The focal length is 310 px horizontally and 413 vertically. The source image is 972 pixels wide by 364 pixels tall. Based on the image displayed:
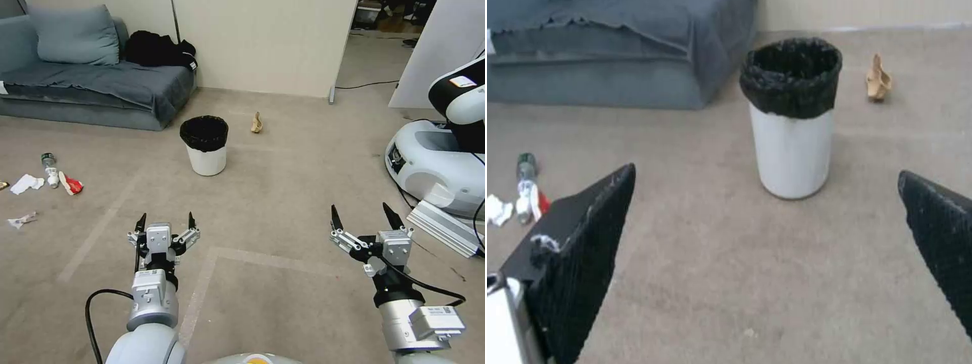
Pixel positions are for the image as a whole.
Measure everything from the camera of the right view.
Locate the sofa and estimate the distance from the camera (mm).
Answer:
(616, 43), 1228 mm

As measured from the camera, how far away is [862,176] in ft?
2.78

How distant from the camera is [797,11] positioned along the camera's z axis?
168.9 cm

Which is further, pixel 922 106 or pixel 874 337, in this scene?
pixel 922 106

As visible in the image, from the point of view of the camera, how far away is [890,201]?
771mm

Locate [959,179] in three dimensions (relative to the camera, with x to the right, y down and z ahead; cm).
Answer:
(58.0, -0.5, 78.5)

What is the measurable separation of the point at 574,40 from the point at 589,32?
3.90 inches

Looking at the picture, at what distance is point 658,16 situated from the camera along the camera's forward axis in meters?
1.14

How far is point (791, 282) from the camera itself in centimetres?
66.0

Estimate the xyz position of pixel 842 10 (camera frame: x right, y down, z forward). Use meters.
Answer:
(0.586, -0.665, 1.609)

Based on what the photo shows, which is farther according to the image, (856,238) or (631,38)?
(631,38)

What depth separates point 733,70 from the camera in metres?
1.48

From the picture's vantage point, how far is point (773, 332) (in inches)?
23.26

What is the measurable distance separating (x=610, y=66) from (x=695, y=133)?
18.51 inches

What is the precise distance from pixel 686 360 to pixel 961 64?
128.9 cm

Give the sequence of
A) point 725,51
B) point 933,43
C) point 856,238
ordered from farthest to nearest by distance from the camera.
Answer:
point 933,43
point 725,51
point 856,238

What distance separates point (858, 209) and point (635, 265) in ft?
1.81

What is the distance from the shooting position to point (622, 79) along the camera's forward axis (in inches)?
52.32
